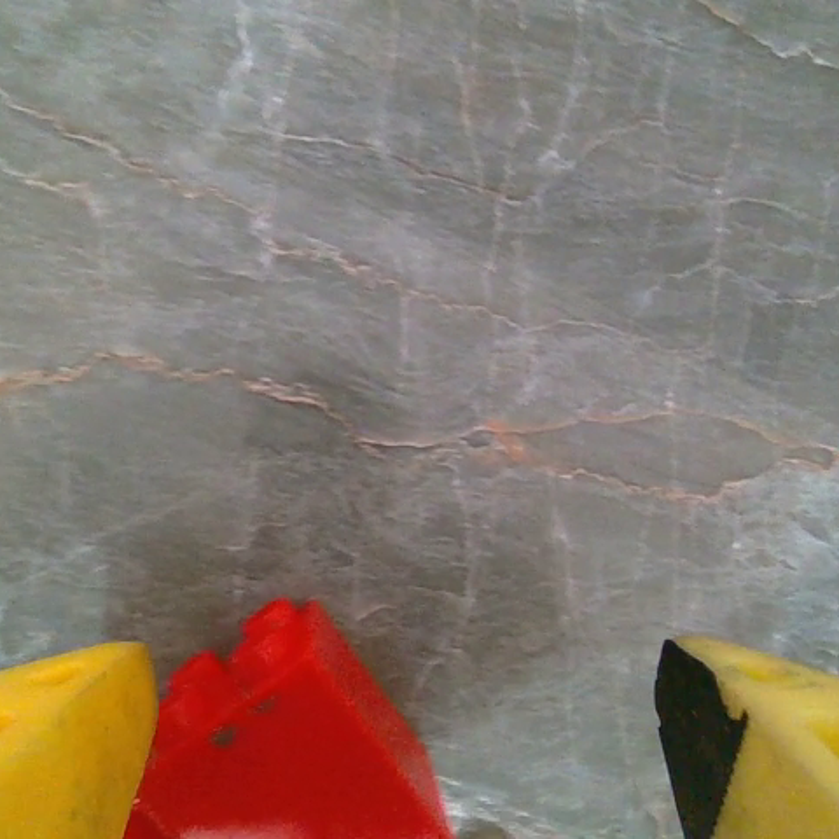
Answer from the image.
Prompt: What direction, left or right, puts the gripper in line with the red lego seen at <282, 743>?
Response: left

